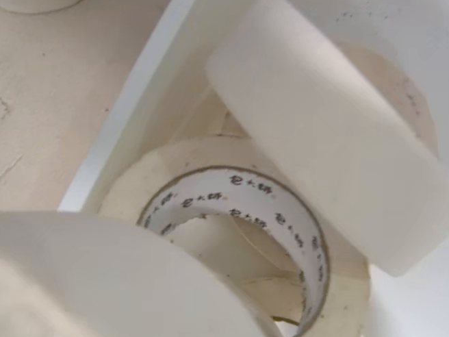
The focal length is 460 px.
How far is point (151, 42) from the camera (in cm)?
20.5
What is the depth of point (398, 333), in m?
0.278
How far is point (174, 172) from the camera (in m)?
0.202
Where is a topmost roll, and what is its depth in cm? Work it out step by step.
Pixel: (303, 101)
Endpoints: (234, 29), (436, 245)
Span in the image = sqrt((436 - 234)^2 + (245 - 29)^2) = 296 px
Actual span ≈ 10.4 cm
Depth = focal length * actual span / span in the image = 460 * 10.4 / 296 = 16.2 cm
